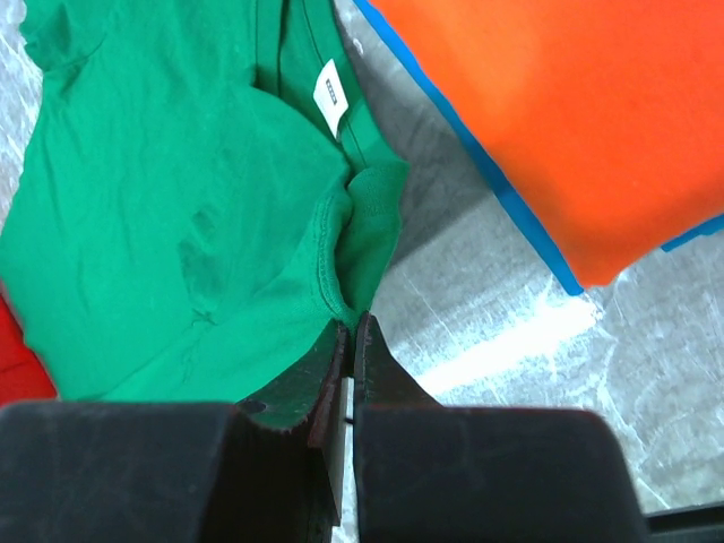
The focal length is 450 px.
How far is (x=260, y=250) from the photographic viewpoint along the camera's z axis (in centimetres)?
27.3

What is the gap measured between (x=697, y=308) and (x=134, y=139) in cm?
38.5

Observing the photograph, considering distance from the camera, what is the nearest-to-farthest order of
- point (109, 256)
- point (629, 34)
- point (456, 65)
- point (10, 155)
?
point (629, 34) → point (456, 65) → point (109, 256) → point (10, 155)

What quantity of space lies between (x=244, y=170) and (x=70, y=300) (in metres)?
0.34

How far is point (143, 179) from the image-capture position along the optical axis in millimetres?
358

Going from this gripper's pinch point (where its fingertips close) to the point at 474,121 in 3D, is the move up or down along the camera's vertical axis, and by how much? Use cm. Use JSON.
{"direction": "up", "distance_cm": 7.4}

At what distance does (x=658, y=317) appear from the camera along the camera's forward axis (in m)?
0.19

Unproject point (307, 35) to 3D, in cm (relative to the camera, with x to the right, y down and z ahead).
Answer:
(-3.5, -12.7, 24.0)

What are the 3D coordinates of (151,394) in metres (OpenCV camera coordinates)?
(-0.214, 0.121, 0.428)

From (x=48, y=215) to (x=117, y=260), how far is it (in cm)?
12.3

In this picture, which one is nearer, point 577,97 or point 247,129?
point 577,97

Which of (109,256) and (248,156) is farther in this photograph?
(109,256)

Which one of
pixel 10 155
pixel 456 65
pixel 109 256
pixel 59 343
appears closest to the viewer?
pixel 456 65

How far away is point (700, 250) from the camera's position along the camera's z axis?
178 millimetres

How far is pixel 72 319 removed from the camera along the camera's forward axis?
0.50 meters

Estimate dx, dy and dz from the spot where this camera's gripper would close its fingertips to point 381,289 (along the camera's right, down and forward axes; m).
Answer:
(0.012, -0.007, 0.118)

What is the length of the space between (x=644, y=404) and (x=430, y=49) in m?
0.18

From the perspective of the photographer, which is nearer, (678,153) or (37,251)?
(678,153)

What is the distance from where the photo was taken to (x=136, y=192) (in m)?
0.37

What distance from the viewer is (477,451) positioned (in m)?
0.03

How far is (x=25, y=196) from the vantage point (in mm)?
476

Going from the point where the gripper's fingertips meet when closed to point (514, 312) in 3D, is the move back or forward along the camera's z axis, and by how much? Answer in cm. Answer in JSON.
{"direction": "forward", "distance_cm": 7.8}

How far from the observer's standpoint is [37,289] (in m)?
0.53

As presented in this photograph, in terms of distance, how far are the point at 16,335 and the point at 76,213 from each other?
29.0 cm

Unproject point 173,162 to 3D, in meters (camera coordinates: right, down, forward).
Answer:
(-0.148, -0.080, 0.330)

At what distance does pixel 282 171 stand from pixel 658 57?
0.618ft

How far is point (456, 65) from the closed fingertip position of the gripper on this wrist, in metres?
0.10
